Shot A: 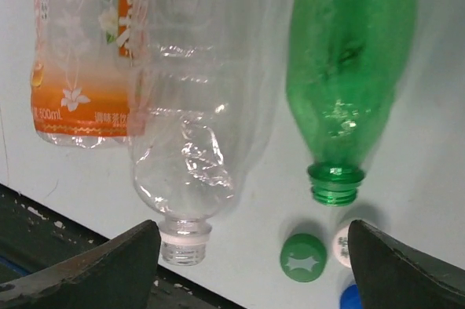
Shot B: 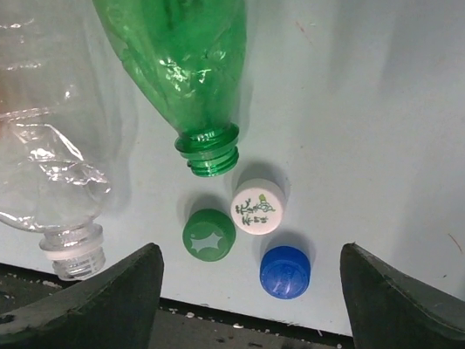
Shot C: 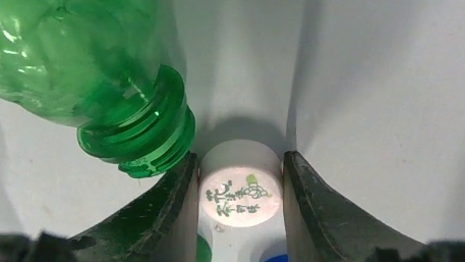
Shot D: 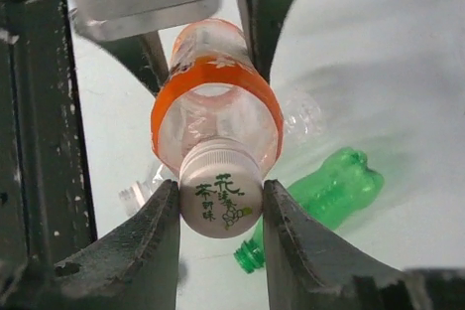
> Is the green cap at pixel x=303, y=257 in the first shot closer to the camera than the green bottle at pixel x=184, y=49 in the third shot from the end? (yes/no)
No
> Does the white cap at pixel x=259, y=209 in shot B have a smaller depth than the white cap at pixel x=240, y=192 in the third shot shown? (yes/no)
No
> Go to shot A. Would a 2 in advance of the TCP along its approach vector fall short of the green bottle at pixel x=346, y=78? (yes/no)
Yes
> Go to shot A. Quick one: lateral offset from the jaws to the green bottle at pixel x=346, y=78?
1.8 in to the right
